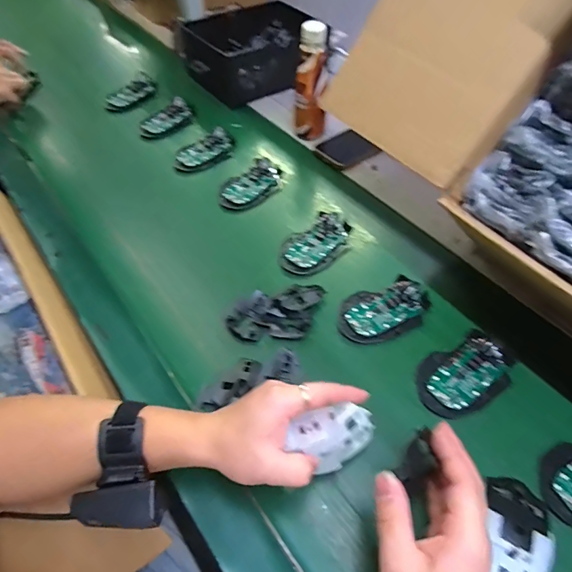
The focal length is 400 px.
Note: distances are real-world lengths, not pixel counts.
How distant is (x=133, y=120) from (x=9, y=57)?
0.350m

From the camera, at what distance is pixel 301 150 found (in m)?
0.707

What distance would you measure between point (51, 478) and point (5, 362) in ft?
0.765

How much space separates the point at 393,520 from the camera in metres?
0.277

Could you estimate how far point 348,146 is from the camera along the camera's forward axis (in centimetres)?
70.6

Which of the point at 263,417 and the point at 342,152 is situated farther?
the point at 342,152

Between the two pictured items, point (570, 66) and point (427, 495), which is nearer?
point (427, 495)

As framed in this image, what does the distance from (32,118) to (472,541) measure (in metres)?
1.016

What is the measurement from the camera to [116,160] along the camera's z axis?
2.479 feet

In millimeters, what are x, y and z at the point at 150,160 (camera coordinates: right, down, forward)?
(-254, -231, 769)

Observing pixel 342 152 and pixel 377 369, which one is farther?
pixel 342 152

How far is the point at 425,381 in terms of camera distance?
1.417ft

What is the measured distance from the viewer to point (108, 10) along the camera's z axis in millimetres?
1178

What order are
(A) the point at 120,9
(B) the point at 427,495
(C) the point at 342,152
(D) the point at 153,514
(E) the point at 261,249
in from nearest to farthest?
(D) the point at 153,514 → (B) the point at 427,495 → (C) the point at 342,152 → (E) the point at 261,249 → (A) the point at 120,9

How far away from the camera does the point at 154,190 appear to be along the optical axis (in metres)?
0.777

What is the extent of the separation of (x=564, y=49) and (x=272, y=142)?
434 millimetres

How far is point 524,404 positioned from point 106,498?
1.389ft

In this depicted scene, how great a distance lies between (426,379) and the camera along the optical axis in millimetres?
436

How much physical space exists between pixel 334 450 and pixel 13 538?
297 mm

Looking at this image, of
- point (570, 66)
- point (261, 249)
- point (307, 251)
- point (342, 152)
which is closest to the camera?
point (570, 66)

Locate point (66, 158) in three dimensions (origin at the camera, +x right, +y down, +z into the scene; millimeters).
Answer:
(-397, -226, 740)

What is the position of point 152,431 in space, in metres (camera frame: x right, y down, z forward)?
(-0.113, 0.123, 0.325)

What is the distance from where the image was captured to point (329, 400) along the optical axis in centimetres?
34.3
